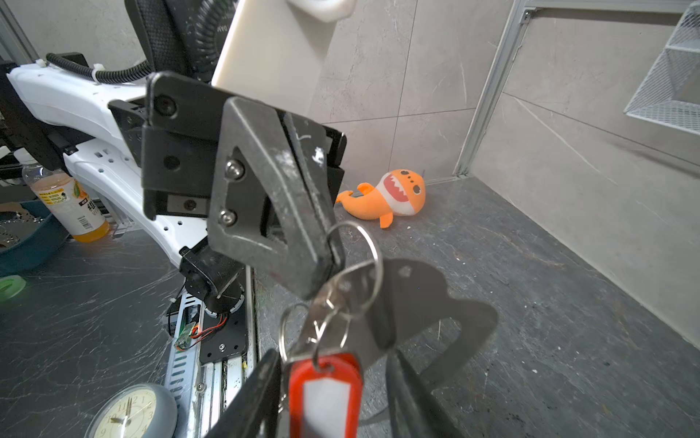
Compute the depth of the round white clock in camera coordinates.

0.295 meters

